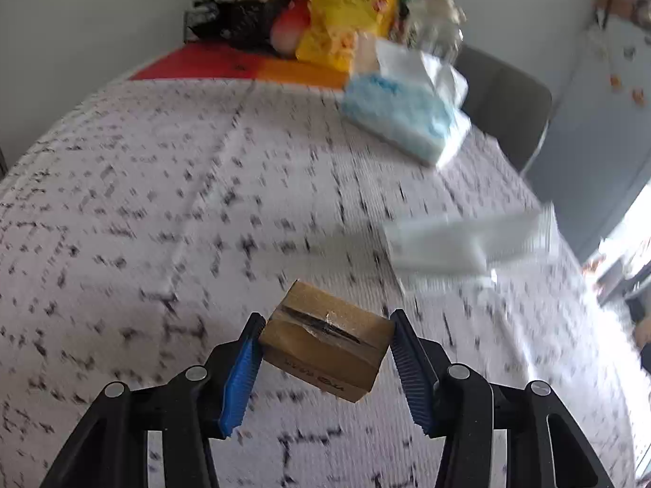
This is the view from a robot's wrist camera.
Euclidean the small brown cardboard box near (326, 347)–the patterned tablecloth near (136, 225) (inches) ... 6.0
